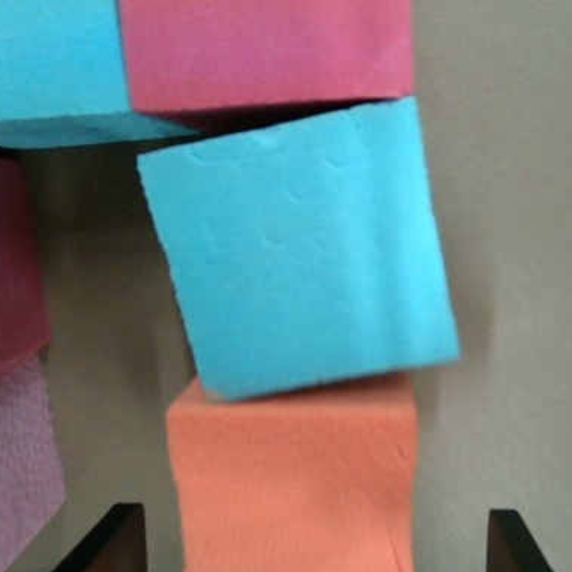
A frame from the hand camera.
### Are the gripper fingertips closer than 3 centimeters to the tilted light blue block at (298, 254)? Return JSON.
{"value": false}

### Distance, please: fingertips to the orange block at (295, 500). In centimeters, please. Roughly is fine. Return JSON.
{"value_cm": 3}

